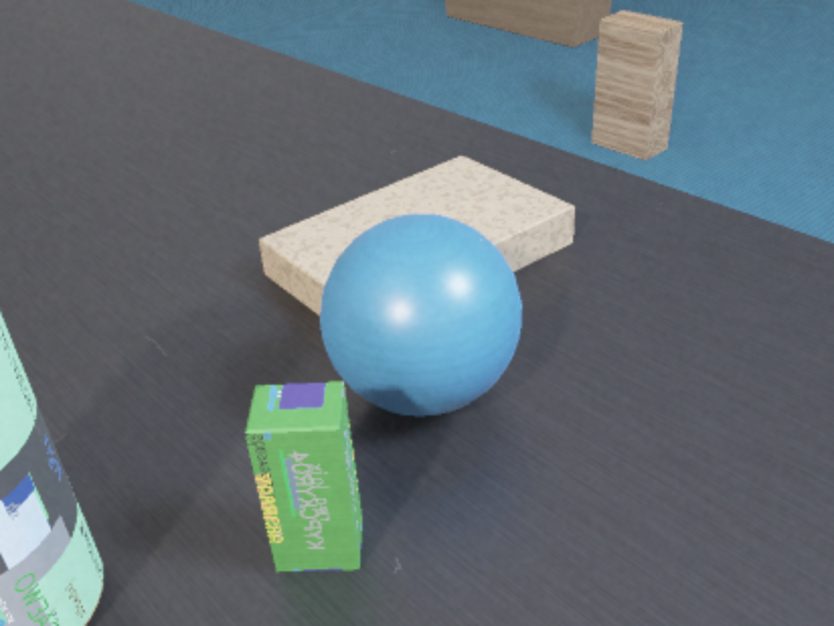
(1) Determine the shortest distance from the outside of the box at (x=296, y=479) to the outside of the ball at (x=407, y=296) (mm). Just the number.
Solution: 34
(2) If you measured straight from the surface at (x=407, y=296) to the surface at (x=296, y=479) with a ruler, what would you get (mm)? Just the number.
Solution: 74
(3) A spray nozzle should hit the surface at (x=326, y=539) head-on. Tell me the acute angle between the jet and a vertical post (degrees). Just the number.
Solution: 90
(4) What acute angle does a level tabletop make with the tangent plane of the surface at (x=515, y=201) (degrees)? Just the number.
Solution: 0
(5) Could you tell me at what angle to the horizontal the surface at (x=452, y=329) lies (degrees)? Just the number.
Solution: 65
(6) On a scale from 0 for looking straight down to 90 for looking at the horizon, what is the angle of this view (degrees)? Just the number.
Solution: 56
